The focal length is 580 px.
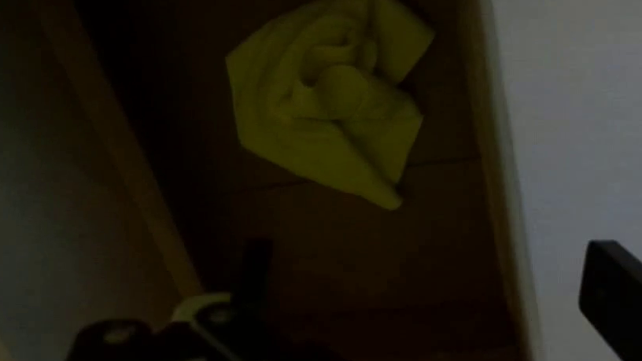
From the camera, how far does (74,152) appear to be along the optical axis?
47.8 cm

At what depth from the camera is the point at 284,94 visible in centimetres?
57.3

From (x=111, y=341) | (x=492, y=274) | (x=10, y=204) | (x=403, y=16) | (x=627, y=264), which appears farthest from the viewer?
(x=492, y=274)

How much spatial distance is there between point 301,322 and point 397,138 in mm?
291

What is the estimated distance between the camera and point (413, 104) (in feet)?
1.838

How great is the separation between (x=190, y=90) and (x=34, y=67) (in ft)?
0.619

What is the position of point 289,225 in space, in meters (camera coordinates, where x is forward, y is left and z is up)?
(0.673, 0.037, -0.052)

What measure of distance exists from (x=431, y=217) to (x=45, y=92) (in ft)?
1.289

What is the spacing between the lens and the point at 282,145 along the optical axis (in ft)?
1.990

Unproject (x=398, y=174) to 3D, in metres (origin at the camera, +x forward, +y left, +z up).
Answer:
(0.603, -0.081, 0.007)

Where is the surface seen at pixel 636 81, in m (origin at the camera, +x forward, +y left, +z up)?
(0.479, -0.261, 0.082)

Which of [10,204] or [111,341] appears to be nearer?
[111,341]

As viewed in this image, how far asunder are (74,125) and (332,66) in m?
0.234

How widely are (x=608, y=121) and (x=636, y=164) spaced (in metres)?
0.049

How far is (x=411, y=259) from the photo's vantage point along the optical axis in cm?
65.7

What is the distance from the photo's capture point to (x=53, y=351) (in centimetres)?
45.3

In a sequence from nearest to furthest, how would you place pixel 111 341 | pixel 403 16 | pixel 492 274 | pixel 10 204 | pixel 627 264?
1. pixel 111 341
2. pixel 627 264
3. pixel 10 204
4. pixel 403 16
5. pixel 492 274

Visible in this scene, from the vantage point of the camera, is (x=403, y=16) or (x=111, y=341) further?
(x=403, y=16)

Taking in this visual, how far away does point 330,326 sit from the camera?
72.5cm

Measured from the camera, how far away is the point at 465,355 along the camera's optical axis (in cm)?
67.4

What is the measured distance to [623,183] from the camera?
0.524 m

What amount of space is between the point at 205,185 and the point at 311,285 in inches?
7.02
